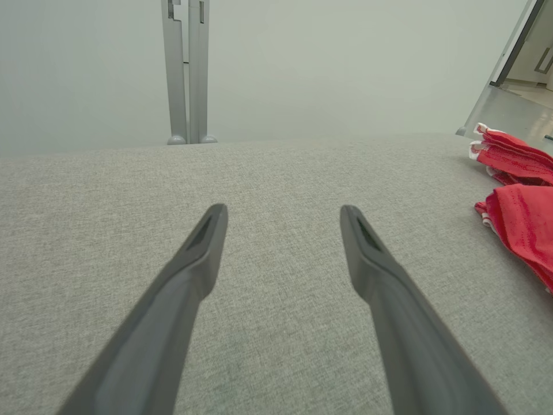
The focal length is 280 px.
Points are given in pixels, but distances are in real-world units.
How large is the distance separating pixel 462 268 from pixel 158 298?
233 millimetres

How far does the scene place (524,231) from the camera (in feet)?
0.769

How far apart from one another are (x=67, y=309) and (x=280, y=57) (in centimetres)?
60.2

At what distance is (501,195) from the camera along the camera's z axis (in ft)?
0.814

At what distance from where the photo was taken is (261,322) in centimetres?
15.9

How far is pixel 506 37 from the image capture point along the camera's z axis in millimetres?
832

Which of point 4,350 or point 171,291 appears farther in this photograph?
point 4,350

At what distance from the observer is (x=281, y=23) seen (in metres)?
0.555

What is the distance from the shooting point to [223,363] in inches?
5.52

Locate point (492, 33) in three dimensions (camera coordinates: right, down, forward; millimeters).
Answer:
(654, -525, 805)

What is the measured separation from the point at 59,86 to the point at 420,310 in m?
0.633

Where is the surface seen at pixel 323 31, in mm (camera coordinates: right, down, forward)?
(103, -386, 599)

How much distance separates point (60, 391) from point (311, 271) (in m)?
0.145

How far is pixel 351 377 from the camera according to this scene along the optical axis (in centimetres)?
14.5

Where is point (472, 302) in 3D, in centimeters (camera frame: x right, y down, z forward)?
(13.6, 6.7, 19.5)

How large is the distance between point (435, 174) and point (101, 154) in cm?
39.4

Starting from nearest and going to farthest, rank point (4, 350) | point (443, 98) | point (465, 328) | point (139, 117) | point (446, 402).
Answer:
point (446, 402), point (4, 350), point (465, 328), point (139, 117), point (443, 98)

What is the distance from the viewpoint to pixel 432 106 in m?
0.896

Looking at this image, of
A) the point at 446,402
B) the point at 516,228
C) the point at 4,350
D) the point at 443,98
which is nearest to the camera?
the point at 446,402

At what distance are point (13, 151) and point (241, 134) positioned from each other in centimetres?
45.0

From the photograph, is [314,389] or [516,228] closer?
[314,389]

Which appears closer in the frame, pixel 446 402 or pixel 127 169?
pixel 446 402

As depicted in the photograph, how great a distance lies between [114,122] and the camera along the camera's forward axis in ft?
1.804
